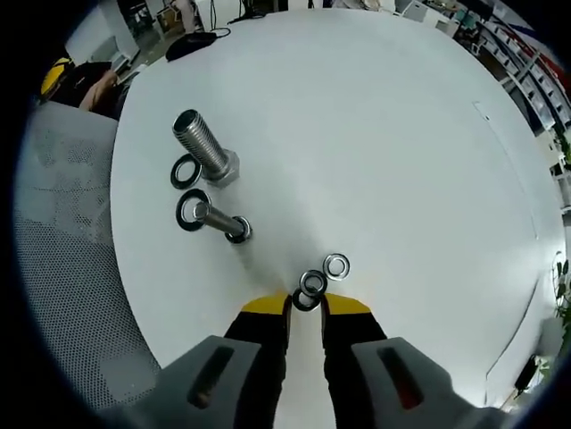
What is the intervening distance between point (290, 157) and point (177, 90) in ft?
0.679

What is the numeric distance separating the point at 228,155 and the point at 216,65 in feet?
0.626

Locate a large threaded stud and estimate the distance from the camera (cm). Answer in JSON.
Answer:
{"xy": [203, 146], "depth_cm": 9.8}

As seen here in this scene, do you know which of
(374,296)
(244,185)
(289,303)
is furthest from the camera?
(244,185)

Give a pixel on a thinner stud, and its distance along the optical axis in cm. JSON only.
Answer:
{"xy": [218, 221], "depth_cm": 8.6}

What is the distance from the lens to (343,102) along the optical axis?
16.4 cm

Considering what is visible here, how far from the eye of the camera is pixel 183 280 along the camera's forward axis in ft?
0.401

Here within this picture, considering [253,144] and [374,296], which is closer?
[374,296]

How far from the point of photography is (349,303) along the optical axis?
3.69 inches

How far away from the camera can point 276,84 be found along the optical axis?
0.561 feet

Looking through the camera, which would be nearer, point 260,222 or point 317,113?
point 260,222

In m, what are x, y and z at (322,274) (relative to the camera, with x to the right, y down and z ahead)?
(0.015, 0.042, 0.124)

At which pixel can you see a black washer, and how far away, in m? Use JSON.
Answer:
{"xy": [186, 172], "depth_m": 0.144}

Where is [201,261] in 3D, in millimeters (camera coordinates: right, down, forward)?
(-75, 37, 126)

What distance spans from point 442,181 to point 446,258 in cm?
7.3

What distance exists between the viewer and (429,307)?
0.380 ft

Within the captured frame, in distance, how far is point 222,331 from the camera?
0.113m

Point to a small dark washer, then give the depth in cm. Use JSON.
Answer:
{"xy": [304, 301], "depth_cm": 12.0}

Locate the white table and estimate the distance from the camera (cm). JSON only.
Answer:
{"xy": [375, 133], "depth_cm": 15.4}

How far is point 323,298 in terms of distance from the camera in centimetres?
10.3

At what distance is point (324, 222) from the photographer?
134mm

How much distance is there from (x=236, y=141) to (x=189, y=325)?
162mm

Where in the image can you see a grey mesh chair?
[62, 258]
